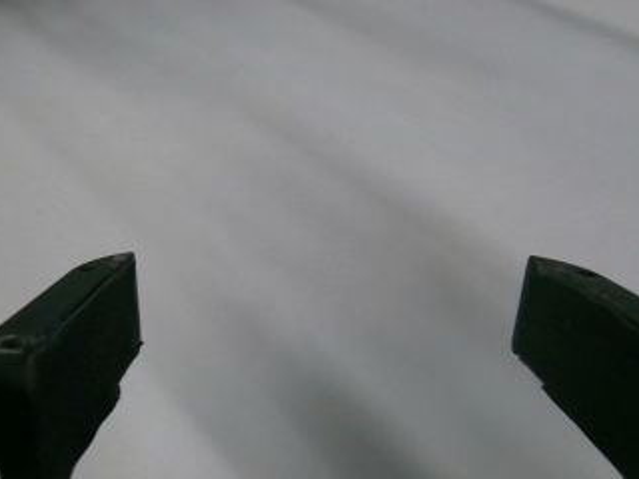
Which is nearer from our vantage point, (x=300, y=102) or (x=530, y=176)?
(x=530, y=176)

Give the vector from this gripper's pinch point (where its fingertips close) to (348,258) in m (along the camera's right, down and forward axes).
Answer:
(0.012, 0.001, 0.067)

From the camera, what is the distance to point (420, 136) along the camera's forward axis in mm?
214

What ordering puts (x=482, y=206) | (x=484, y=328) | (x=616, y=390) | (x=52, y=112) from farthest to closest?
(x=52, y=112) > (x=482, y=206) > (x=484, y=328) > (x=616, y=390)

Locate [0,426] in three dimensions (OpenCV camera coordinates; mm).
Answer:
(-43, 25, 54)

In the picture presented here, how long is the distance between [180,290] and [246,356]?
0.128 feet

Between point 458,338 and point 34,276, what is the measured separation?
17.2 cm

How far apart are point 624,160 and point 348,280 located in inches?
5.50

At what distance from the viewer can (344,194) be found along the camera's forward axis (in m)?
0.196

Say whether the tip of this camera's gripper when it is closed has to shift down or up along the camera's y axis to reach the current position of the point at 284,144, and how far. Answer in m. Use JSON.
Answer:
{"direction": "up", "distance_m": 0.053}

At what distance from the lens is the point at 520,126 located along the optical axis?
0.218 meters

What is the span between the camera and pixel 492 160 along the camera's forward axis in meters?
0.206

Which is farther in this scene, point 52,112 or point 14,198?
point 52,112

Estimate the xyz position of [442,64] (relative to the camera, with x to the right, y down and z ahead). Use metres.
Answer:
(0.066, -0.095, 0.242)

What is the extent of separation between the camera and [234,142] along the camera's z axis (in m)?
0.212

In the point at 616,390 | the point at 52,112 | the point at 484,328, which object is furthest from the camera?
the point at 52,112

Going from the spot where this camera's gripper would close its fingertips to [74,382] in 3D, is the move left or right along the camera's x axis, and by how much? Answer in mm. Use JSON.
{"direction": "left", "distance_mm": 36}

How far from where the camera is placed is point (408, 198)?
7.68 inches

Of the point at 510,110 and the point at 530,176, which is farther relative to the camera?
the point at 510,110

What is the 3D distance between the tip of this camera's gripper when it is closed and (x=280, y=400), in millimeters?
64

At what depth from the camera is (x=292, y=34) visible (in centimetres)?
25.7

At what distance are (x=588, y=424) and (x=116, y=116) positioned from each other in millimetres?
231

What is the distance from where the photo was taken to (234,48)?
0.821 feet

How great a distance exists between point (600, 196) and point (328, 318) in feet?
0.427

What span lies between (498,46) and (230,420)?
0.237 m

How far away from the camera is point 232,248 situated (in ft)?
0.594

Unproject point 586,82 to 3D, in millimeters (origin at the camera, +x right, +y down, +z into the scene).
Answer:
(136, -80, 233)
